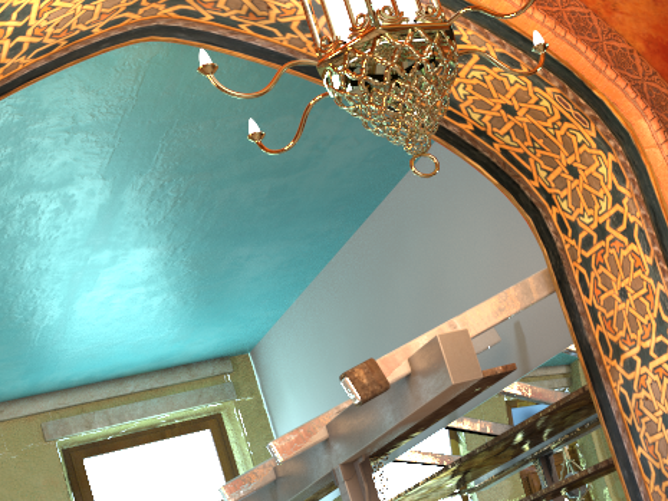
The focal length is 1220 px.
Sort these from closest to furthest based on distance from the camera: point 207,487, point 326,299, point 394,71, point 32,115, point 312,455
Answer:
point 394,71 → point 32,115 → point 312,455 → point 326,299 → point 207,487

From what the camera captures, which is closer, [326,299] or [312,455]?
[312,455]

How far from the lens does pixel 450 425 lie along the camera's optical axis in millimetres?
9158

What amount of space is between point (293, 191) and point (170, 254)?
3.74 ft

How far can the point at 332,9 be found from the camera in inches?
164

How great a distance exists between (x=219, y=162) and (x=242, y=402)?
5136 mm

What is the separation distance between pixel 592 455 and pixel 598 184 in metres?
2.14

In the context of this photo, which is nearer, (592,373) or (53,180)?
(592,373)

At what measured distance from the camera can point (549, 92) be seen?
19.6 ft

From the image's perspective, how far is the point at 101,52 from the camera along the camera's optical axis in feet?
20.6

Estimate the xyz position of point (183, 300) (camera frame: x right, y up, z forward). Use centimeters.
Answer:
(-121, -43, 1075)

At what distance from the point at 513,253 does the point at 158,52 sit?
2651 millimetres

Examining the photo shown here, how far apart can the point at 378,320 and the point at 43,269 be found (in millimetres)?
2522

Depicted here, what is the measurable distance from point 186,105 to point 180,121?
196 mm

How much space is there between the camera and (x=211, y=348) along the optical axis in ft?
40.9

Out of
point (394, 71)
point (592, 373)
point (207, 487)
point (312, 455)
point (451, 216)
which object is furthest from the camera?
point (207, 487)

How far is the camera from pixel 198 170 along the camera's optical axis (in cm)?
822

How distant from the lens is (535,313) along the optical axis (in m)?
7.94

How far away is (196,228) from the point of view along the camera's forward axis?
9.21 metres

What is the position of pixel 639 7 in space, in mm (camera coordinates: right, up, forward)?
(1454, 1205, 5999)

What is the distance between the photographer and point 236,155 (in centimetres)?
815

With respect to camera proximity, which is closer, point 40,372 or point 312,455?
point 312,455

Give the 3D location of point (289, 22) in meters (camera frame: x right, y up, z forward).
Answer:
(-0.21, 1.07, 6.18)
